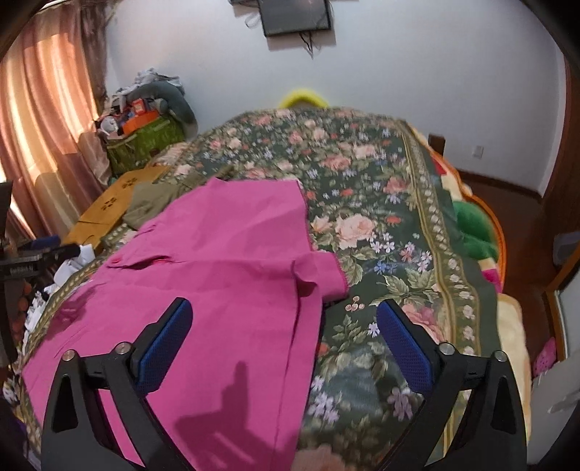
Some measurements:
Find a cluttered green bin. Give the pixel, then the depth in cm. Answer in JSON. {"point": [145, 142], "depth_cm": 123.6}
